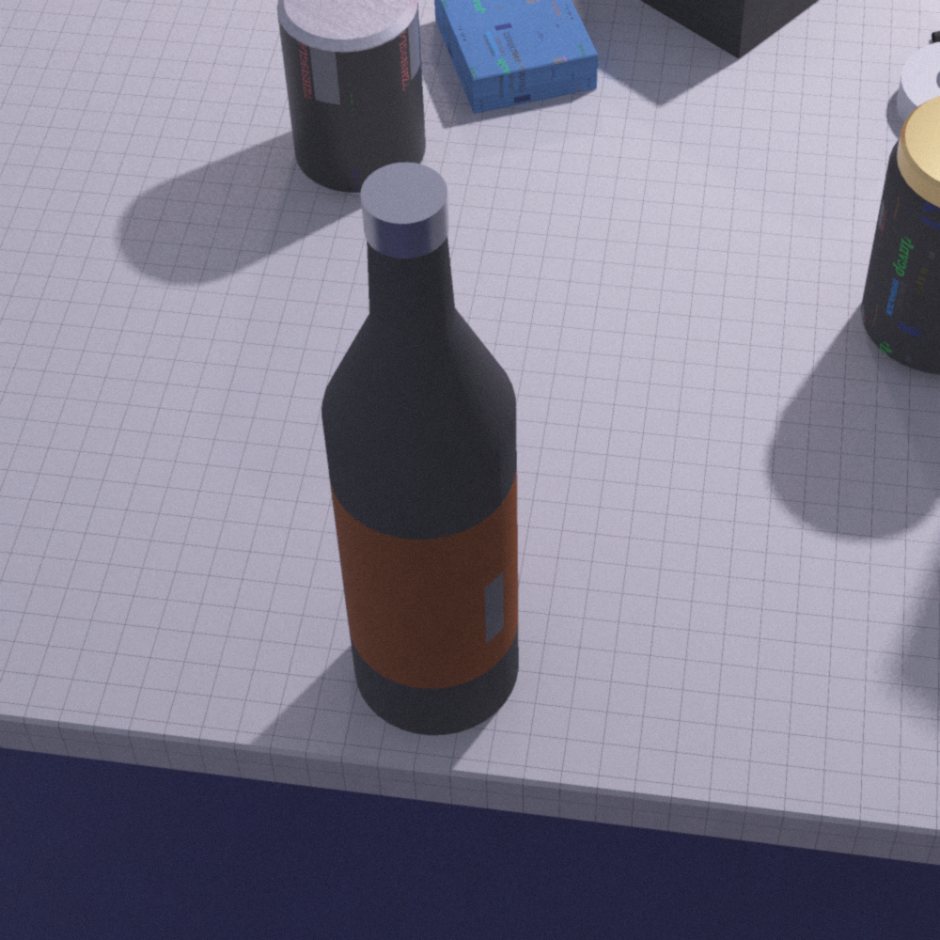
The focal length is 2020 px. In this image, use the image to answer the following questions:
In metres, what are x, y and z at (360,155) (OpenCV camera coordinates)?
(-0.059, -0.170, 1.095)

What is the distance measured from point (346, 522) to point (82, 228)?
378mm

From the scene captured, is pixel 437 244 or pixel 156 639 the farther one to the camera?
pixel 156 639

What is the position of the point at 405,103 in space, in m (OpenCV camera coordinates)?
(-0.035, -0.196, 1.084)

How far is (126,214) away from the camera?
111.8cm

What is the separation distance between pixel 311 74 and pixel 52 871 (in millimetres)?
1003

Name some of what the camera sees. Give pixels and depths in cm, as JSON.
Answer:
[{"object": "bottle", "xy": [423, 477], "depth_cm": 76.2}]

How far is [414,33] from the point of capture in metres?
1.06

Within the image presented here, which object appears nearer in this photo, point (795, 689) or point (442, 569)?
point (442, 569)

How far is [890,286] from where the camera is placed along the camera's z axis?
1.00 metres

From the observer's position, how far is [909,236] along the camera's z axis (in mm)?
967

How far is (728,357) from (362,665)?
0.28 metres

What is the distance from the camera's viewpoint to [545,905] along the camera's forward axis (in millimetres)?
1795

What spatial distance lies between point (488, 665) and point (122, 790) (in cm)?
107.1

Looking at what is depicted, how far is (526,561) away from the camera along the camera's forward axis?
96.7 centimetres

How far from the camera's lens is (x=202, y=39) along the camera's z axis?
3.963 ft

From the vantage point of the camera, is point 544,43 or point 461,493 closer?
point 461,493

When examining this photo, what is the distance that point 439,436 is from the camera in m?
0.75
